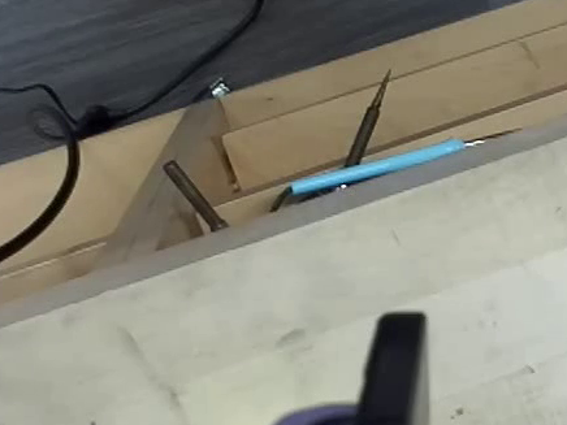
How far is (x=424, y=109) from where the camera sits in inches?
39.31

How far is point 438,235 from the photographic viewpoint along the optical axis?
0.377m

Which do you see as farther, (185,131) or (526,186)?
(185,131)

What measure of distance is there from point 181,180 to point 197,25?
646 mm

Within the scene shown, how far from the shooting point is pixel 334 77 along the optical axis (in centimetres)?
108.4

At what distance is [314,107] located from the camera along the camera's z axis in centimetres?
103.0

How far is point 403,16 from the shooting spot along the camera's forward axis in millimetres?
1244

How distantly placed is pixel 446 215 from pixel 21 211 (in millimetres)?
727

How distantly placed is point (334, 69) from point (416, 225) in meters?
0.722

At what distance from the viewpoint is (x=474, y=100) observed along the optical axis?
0.995 meters

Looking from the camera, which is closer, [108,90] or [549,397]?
[549,397]

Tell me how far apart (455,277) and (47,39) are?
962 mm

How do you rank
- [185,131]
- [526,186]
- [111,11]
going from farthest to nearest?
[111,11]
[185,131]
[526,186]

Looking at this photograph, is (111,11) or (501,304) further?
(111,11)

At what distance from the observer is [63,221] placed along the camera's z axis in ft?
3.056

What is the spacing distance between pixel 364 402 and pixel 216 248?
0.257 m

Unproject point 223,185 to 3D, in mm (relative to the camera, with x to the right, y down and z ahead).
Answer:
(-55, -26, 960)

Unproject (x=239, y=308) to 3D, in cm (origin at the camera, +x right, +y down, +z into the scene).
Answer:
(-1.6, 3.8, 38.4)

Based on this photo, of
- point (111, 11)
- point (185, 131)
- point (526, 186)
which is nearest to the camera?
point (526, 186)

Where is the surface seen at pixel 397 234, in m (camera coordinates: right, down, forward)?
(0.044, 0.009, 0.377)

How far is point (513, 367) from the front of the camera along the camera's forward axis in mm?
391

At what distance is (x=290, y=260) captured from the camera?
37.9cm

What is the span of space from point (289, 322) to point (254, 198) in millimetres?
299
